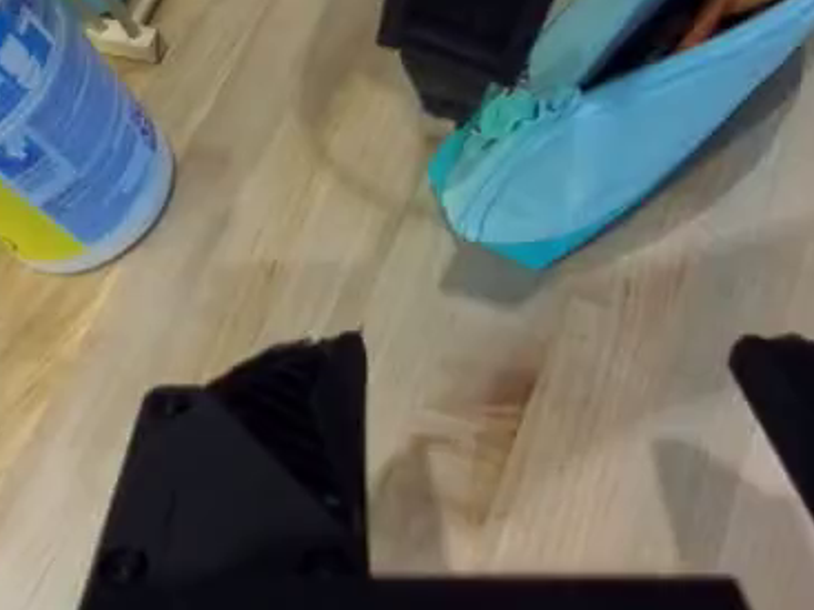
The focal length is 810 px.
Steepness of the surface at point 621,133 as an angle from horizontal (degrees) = 73
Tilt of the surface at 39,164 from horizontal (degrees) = 90
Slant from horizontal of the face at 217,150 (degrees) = 0
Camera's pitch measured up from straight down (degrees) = 23
